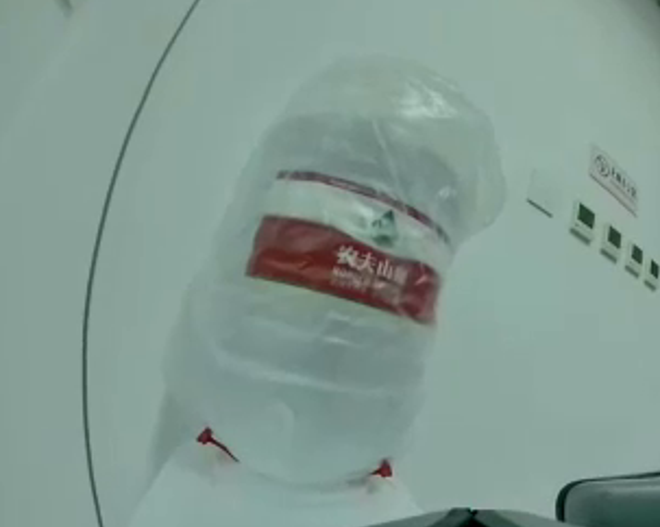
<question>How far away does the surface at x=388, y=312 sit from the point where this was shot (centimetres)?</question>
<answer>27.9 centimetres</answer>
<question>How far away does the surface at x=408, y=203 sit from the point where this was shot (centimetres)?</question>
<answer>29.6 centimetres</answer>
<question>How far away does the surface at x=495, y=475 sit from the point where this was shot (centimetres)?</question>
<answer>49.5 centimetres</answer>
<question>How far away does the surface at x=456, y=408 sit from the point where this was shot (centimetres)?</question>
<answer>51.5 centimetres</answer>
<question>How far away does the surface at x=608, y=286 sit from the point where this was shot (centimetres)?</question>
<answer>65.8 centimetres</answer>
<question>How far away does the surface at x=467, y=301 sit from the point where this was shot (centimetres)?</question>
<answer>56.5 centimetres</answer>
